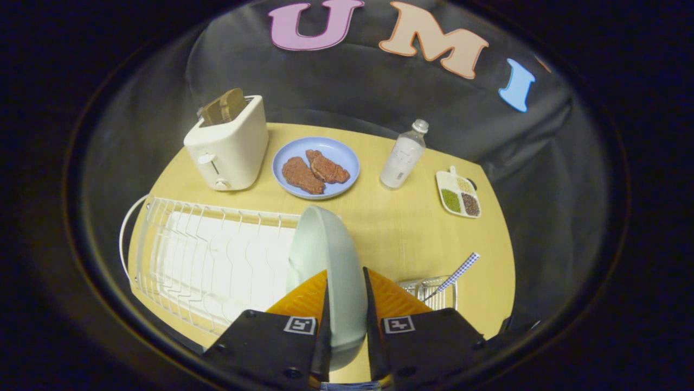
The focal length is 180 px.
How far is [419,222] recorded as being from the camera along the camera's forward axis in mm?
400

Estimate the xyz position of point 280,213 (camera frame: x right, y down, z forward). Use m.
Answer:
(-0.132, 0.023, 0.308)

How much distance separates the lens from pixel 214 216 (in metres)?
0.287

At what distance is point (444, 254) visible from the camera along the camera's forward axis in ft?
1.177

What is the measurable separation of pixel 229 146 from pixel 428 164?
1.872ft

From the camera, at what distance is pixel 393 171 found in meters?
0.388

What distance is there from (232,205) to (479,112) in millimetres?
885

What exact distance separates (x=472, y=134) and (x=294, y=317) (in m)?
0.826

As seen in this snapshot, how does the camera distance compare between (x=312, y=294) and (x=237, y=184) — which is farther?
(x=237, y=184)

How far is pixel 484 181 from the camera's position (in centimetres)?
59.0

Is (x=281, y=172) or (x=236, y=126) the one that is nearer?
(x=236, y=126)

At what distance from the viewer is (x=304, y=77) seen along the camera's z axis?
49.1 centimetres

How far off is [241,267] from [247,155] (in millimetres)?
252

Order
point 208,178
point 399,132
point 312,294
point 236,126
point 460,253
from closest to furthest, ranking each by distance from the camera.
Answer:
point 312,294, point 236,126, point 208,178, point 460,253, point 399,132

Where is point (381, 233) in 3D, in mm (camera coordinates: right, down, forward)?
(62, 74, 360)

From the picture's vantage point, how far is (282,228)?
321 millimetres

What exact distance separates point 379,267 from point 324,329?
0.270 meters

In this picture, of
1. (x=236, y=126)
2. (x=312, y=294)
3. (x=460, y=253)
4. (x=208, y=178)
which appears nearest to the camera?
(x=312, y=294)

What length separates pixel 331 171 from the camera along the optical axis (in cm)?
41.9

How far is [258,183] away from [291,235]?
169 mm

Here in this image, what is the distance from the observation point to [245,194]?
1.137 feet

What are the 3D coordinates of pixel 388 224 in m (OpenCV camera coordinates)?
(0.079, 0.054, 0.378)

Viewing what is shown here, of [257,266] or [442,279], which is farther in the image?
[442,279]
